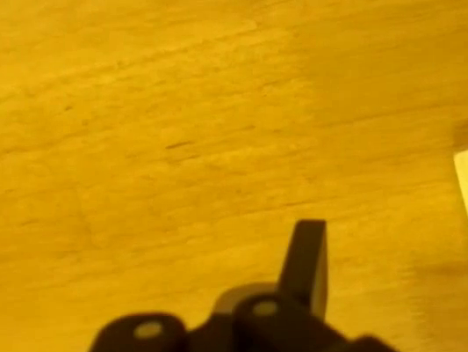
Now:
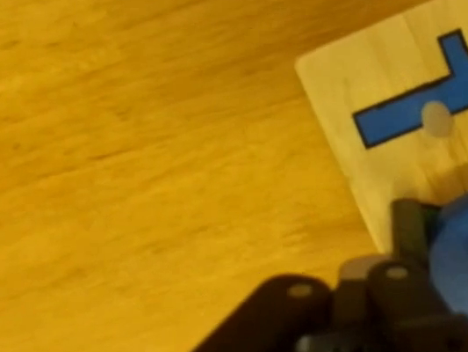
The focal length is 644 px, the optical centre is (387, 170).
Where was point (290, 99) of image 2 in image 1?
[420, 184]
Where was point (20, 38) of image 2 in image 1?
[257, 124]
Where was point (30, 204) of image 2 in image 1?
[239, 228]
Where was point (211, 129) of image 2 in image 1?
[365, 196]
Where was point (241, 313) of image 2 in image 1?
on the gripper
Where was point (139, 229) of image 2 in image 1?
hidden
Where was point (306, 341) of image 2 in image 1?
on the gripper
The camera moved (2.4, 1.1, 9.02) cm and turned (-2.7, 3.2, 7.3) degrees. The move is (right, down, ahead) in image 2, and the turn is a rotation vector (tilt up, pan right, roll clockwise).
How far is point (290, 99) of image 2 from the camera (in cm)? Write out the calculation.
Same point in image 1: (420, 184)
Lens distortion: small
Corrected for the turn = (420, 184) rotated by (2.7, -3.2, -7.3) degrees = (384, 152)
Shift in x = 384 - 290 = 94 px
Pixels from centre = 384 - 387 = -3 px
Depth = (focal length * move right - pixels from centre * move ahead) / shift = (644 * 2.4 - (-3) * 9.02) / 94 = (1545.6 - (-27.06)) / 94 = 1572.66 / 94 = 16.7 cm
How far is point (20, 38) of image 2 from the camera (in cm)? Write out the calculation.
Same point in image 1: (257, 124)
Lens distortion: small
Corrected for the turn = (257, 124) rotated by (2.7, -3.2, -7.3) degrees = (212, 112)
Shift in x = 212 - 20 = 192 px
Pixels from centre = 212 - 387 = -175 px
Depth = (focal length * move right - pixels from centre * move ahead) / shift = (644 * 2.4 - (-175) * 9.02) / 192 = (1545.6 - (-1578.5)) / 192 = 3124.1 / 192 = 16.3 cm
